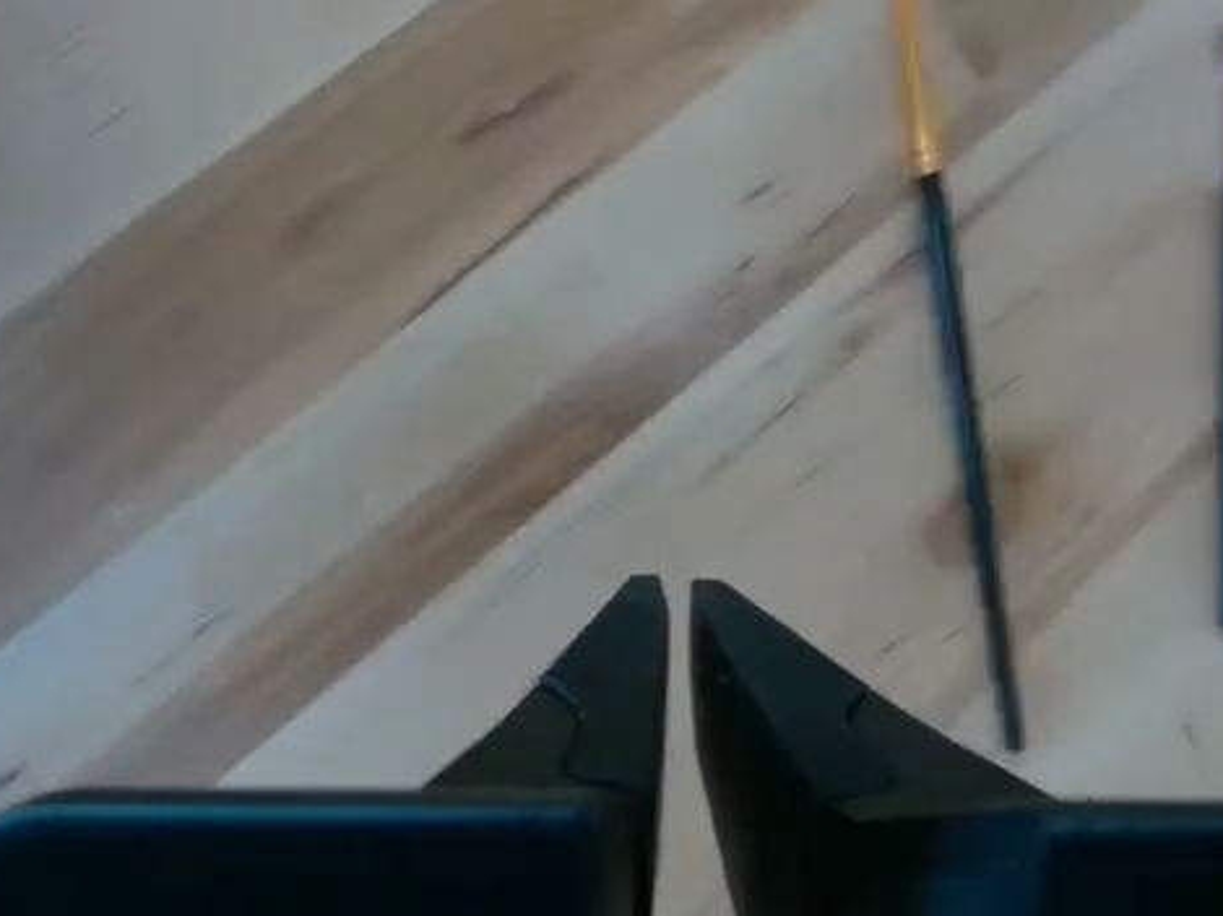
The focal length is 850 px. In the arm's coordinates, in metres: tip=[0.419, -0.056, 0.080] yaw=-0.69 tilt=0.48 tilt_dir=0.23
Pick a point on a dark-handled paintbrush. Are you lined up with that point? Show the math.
Dark-handled paintbrush: at (919, 107)
Going straight down, the gripper lands at: (555, 580)
Gap right in the image: about 0.075 m
Gap up in the image: about 0.097 m
Image right, in the arm's axes = (cos(yaw), sin(yaw)) = (cos(-0.69), sin(-0.69)) = (0.771, -0.637)
Image up, in the arm's axes = (-sin(yaw), cos(yaw)) = (0.637, 0.771)
Move = gap right * image right + gap up * image up = 0.075 * (0.771, -0.637) + 0.097 * (0.637, 0.771) = (0.120, 0.027) m
New position = tip + move = (0.419, -0.056) + (0.120, 0.027) = (0.539, -0.029) m
Distance to move = sqrt(0.120^2 + 0.027^2) = 0.123 m
Lined up (within 0.02 m)? 0.123 >= 0.02, so no
